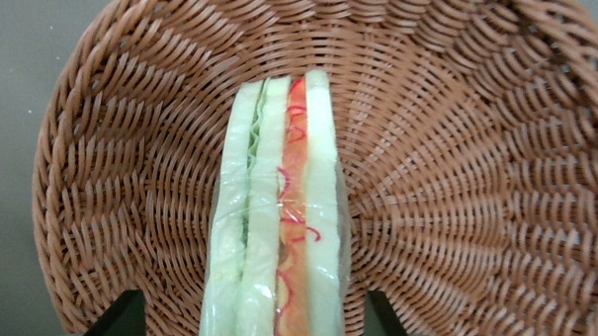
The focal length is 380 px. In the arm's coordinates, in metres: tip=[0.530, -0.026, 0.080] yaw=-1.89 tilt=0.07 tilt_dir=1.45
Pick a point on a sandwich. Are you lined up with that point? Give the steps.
Sandwich: pixel (279, 259)
Going straight down, the gripper lands at: (257, 297)
Offset right in the picture ≈ 0.011 m
Offset up in the picture ≈ 0.026 m
Picture right, in the arm's axes = (cos(yaw), sin(yaw)) = (cos(-1.89), sin(-1.89)) = (-0.314, -0.949)
Picture up, in the arm's axes = (-sin(yaw), cos(yaw)) = (0.949, -0.314)
Move = offset right × picture right + offset up × picture up = 0.011 × (-0.314, -0.949) + 0.026 × (0.949, -0.314) = (0.021, -0.019) m
Target = tip + move = (0.530, -0.026) + (0.021, -0.019) = (0.551, -0.045) m
Distance to move = √(0.021² + (-0.019)²) = 0.028 m
Lined up (within 0.02 m)? 0.028 ≥ 0.02, so no
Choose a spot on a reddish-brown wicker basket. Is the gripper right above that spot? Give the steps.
Reddish-brown wicker basket: pixel (461, 129)
Going straight down, the gripper lands at: (257, 297)
Offset right in the picture ≈ 0.103 m
Offset up in the picture ≈ 0.067 m
Picture right, in the arm's axes = (cos(yaw), sin(yaw)) = (cos(-1.89), sin(-1.89)) = (-0.314, -0.949)
Picture up, in the arm's axes = (-sin(yaw), cos(yaw)) = (0.949, -0.314)
Move = offset right × picture right + offset up × picture up = 0.103 × (-0.314, -0.949) + 0.067 × (0.949, -0.314) = (0.031, -0.119) m
Target = tip + move = (0.530, -0.026) + (0.031, -0.119) = (0.561, -0.145) m
Distance to move = √(0.031² + (-0.119)²) = 0.123 m
Lined up (within 0.02 m)? 0.123 ≥ 0.02, so no
